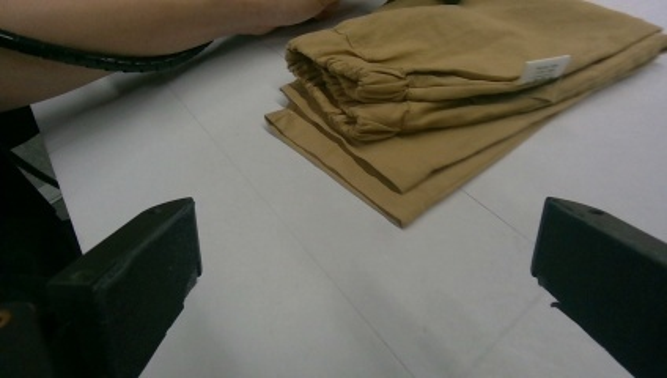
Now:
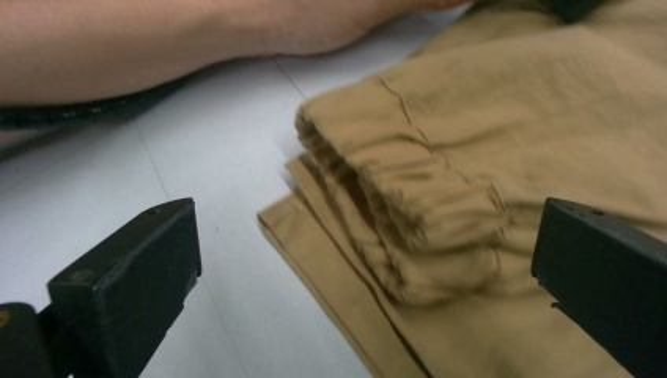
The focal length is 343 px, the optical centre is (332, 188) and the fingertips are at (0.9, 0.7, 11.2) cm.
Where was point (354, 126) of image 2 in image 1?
[320, 47]
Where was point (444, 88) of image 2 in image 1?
[372, 32]
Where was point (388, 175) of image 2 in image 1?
[340, 62]
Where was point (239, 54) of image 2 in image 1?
[243, 25]
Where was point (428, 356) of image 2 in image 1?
[377, 163]
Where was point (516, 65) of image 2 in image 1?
[413, 18]
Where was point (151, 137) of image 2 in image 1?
[184, 95]
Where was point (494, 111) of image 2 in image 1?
[404, 44]
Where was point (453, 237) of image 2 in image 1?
[378, 84]
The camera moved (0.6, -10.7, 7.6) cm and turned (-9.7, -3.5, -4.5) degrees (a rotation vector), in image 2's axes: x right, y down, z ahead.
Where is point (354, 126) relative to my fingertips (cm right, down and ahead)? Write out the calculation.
Same point in image 1: (320, 47)
Lens distortion: small
Corrected for the turn = (320, 47) rotated by (9.7, 3.5, 4.5) degrees = (355, -27)
Shift in y = -27 - 126 = -153 px
Pixels from centre = -27 - 188 = -215 px
Depth = (focal length · move down - pixels from centre · move ahead) / shift = (343 · (-10.7) - (-215) · 7.6) / (-153) = (-3670.1 - (-1634)) / (-153) = -2036.1 / (-153) = 13.3 cm
Right of the camera = (x - centre x) · depth / focal length = (354 - 332) · 13.3 / 343 = 0.9 cm
Down from the camera = (y - centre y) · depth / focal length = (126 - 188) · 13.3 / 343 = -2.4 cm
From the fingertips = (right, down, depth) - fingertips = (0.9, -2.4, 13.3) - (0.9, 0.7, 11.2) = (0.0, -3.1, 2.1) cm
If I closed now, would that point be between the fingertips? no
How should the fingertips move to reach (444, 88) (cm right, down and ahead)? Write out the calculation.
Same point in image 1: (372, 32)
Lens distortion: small
Corrected for the turn = (372, 32) rotated by (9.7, 3.5, 4.5) degrees = (415, -42)
Shift in y = -42 - 88 = -130 px
Pixels from centre = -42 - 188 = -230 px
Depth = (focal length · move down - pixels from centre · move ahead) / shift = (343 · (-10.7) - (-230) · 7.6) / (-130) = (-3670.1 - (-1748)) / (-130) = -1922.1 / (-130) = 14.8 cm
Right of the camera = (x - centre x) · depth / focal length = (444 - 332) · 14.8 / 343 = 4.8 cm
Down from the camera = (y - centre y) · depth / focal length = (88 - 188) · 14.8 / 343 = -4.3 cm
From the fingertips = (right, down, depth) - fingertips = (4.8, -4.3, 14.8) - (0.9, 0.7, 11.2) = (3.9, -5.0, 3.6) cm
If I closed now, would that point be between the fingertips? no
